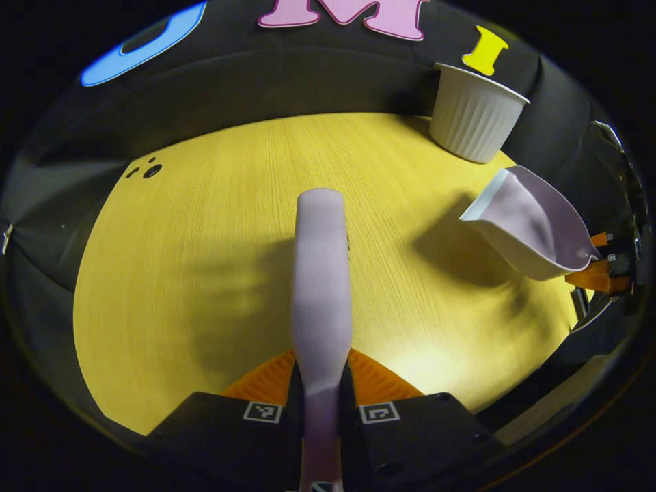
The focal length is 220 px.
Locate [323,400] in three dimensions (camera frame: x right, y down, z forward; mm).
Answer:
(-1, 97, 93)

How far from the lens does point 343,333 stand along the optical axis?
0.110m

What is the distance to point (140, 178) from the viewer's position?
0.366m

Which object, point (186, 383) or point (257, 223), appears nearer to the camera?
point (186, 383)

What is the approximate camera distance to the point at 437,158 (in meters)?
0.404

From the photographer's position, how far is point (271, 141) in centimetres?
41.5

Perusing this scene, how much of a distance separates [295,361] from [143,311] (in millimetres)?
243

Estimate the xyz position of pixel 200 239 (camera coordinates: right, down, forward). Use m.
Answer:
(-0.180, -0.011, 0.273)

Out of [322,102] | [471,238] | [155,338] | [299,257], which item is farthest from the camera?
[322,102]

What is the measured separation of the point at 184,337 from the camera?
19.5cm

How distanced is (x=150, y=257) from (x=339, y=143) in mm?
423

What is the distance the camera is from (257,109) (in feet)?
1.421

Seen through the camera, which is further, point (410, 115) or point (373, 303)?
point (410, 115)

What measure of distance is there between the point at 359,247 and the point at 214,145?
43.5 cm

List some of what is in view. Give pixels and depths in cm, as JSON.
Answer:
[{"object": "broom", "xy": [321, 273], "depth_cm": 12.3}, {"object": "desk", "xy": [210, 246], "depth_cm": 26.7}]

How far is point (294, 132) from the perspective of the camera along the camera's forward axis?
0.438 m

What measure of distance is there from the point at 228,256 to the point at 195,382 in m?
0.186

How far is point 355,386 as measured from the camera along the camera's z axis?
94 mm
